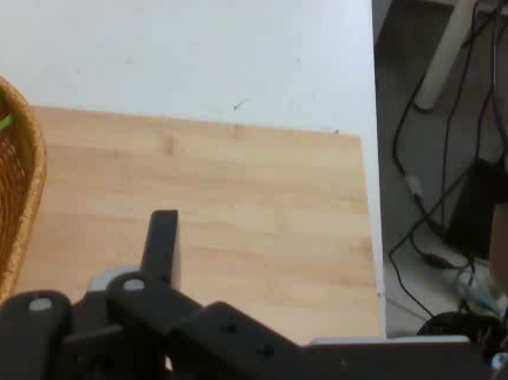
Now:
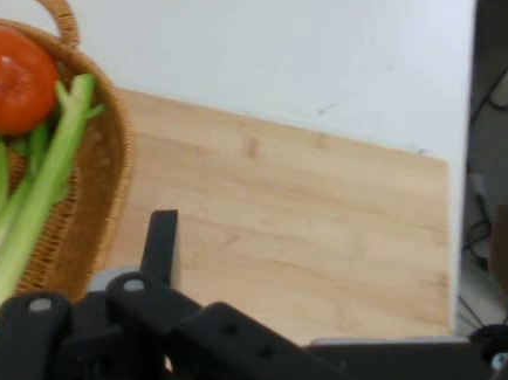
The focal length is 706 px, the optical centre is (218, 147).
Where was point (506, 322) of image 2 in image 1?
[459, 311]
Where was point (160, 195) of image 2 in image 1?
[81, 200]
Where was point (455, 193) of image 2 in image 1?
[371, 166]
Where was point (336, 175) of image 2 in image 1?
[254, 162]
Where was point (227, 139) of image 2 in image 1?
[144, 141]
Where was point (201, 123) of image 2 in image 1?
[117, 129]
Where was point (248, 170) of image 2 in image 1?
[168, 167]
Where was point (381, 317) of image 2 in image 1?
[310, 288]
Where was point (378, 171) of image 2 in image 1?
[295, 153]
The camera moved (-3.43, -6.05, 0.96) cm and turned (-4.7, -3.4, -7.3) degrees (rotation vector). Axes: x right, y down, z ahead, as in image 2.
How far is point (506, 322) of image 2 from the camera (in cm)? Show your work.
Match in image 1: (459, 311)
Lens distortion: small
Without the rotation = (459, 311) rotated by (4.7, 3.4, 7.3) degrees = (483, 286)
Shift in y = 286 - 322 = -36 px
Pixels from centre = 286 - 147 = 139 px
Depth = (focal length × move down - pixels from centre × move ahead) / shift = (706 × (-6.05) - 139 × 0.96) / (-36) = (-4271.3 - 133.44) / (-36) = -4404.74 / (-36) = 122.4 cm
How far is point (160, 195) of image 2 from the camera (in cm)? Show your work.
Match in image 1: (81, 200)
Lens distortion: small
Without the rotation = (81, 200) rotated by (4.7, 3.4, 7.3) degrees = (122, 127)
Shift in y = 127 - 195 = -68 px
Pixels from centre = 127 - 147 = -20 px
Depth = (focal length × move down - pixels from centre × move ahead) / shift = (706 × (-6.05) - (-20) × 0.96) / (-68) = (-4271.3 - (-19.2)) / (-68) = -4252.1 / (-68) = 62.5 cm
